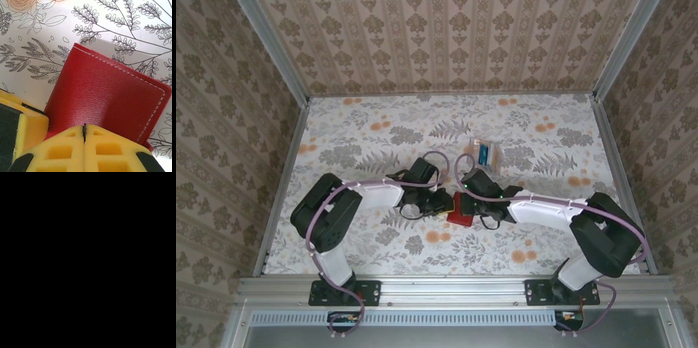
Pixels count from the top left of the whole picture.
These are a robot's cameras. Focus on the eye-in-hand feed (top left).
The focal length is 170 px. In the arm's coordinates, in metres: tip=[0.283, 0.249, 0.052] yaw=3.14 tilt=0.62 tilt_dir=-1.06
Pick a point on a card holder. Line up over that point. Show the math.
Card holder: at (110, 97)
Going straight down, the gripper lands at: (92, 126)
Error right in the picture ≈ 0.013 m
Error up in the picture ≈ 0.020 m
Picture right, in the arm's axes = (cos(yaw), sin(yaw)) = (cos(3.14), sin(3.14)) = (-1.000, 0.002)
Picture up, in the arm's axes = (-sin(yaw), cos(yaw)) = (-0.002, -1.000)
Move = error right × picture right + error up × picture up = 0.013 × (-1.000, 0.002) + 0.020 × (-0.002, -1.000) = (-0.013, -0.020) m
New position = tip + move = (0.283, 0.249) + (-0.013, -0.020) = (0.270, 0.229) m
Distance to move = √((-0.013)² + (-0.020)²) = 0.024 m
Lined up already (within 0.02 m)? 0.024 ≥ 0.02, so no
